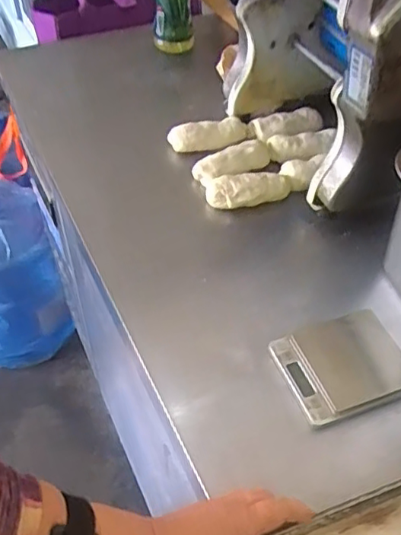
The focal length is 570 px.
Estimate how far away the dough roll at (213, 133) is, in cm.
81.6
